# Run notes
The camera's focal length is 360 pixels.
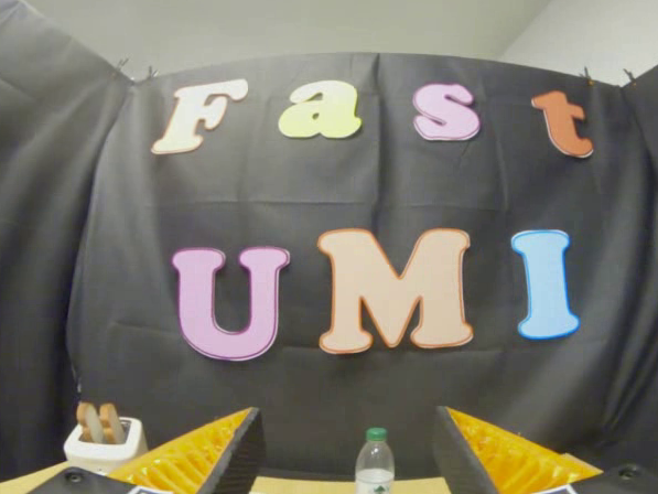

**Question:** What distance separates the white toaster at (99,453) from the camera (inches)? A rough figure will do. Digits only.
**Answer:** 15

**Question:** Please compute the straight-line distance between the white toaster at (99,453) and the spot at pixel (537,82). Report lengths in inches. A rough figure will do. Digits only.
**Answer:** 61

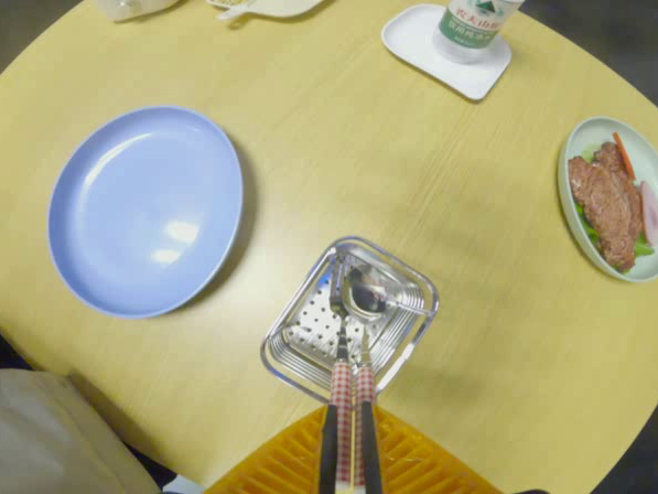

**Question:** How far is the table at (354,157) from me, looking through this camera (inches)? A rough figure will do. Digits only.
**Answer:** 13

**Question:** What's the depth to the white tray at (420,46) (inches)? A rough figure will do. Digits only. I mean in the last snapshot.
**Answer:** 13

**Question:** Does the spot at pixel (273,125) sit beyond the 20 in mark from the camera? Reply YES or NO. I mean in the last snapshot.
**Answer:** NO

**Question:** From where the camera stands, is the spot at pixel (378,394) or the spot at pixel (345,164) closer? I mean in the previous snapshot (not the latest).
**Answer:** spot at pixel (378,394)

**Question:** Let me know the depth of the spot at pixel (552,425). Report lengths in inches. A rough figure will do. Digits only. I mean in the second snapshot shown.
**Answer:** 11

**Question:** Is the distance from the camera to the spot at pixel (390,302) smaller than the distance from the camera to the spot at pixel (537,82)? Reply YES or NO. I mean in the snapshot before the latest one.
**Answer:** YES

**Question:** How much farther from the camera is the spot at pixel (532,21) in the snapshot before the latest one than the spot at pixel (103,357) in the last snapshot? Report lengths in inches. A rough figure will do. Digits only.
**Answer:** 43

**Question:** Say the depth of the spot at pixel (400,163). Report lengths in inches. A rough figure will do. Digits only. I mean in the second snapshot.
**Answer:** 13

